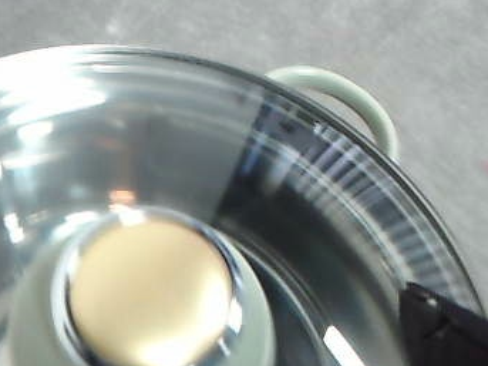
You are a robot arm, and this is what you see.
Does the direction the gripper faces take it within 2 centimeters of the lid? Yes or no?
no

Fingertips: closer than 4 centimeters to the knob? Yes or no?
yes

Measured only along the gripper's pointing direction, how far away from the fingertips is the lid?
14.8 centimeters

